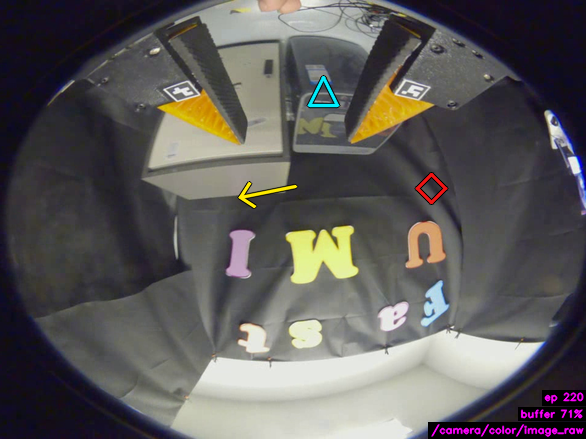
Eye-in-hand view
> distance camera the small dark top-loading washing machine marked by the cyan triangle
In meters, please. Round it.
0.51 m
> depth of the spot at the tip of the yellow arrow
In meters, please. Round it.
1.08 m
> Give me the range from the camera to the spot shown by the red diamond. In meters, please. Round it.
1.09 m
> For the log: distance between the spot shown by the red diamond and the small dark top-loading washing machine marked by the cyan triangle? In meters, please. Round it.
1.05 m
